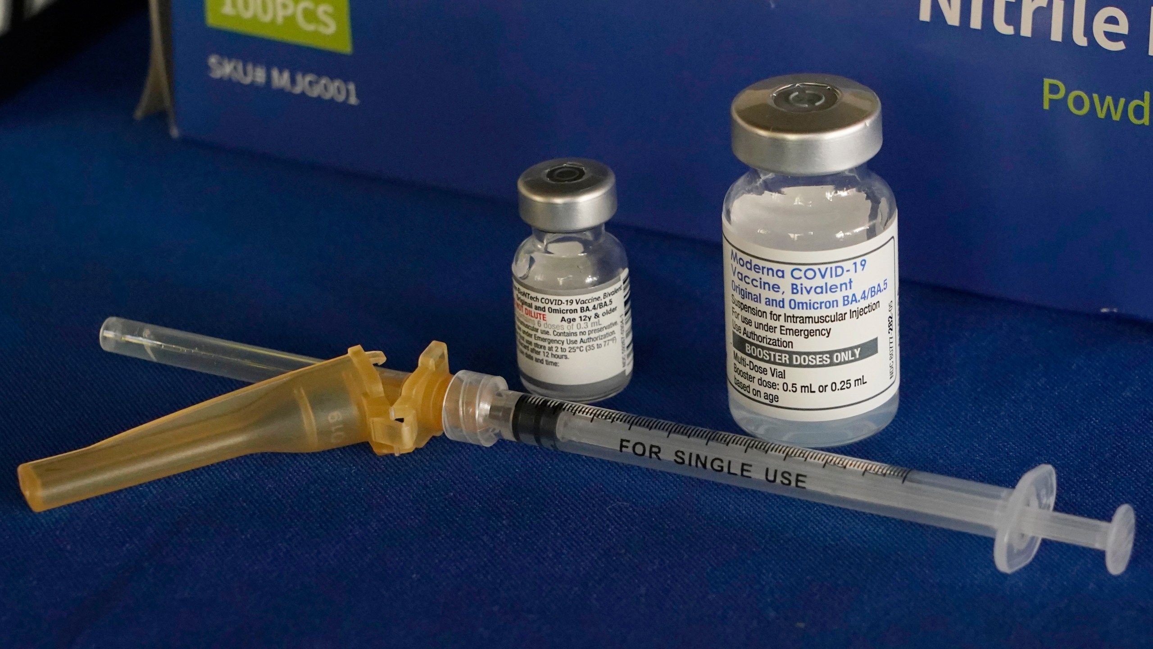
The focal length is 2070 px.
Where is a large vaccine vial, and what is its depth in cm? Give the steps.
Location: (808, 265)
Edges: (805, 74), (815, 445)
Size in the image = √((815 - 805)² + (445 - 74)²) = 371 px
True size ≈ 5.0 cm
Depth = focal length · true size / size in the image = 2070 · 5.0 / 371 = 27.9 cm
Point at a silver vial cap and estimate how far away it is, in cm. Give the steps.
Location: (806, 124)
Edges: (732, 126), (880, 122)
Size in the image = √((880 - 732)² + (126 - 122)²) = 148 px
True size ≈ 1.9 cm
Depth = focal length · true size / size in the image = 2070 · 1.9 / 148 = 26.6 cm
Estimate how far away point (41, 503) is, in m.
0.28
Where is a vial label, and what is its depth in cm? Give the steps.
Location: (812, 328)
Edges: (724, 224), (879, 404)
Size in the image = √((879 - 724)² + (404 - 224)²) = 238 px
True size ≈ 3.2 cm
Depth = focal length · true size / size in the image = 2070 · 3.2 / 238 = 27.8 cm
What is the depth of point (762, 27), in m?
0.32
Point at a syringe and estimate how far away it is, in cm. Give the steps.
Location: (703, 456)
Edges: (106, 335), (1131, 537)
Size in the image = √((1131 - 106)² + (537 - 335)²) = 1045 px
True size ≈ 14.1 cm
Depth = focal length · true size / size in the image = 2070 · 14.1 / 1045 = 27.9 cm
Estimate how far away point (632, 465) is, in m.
0.29
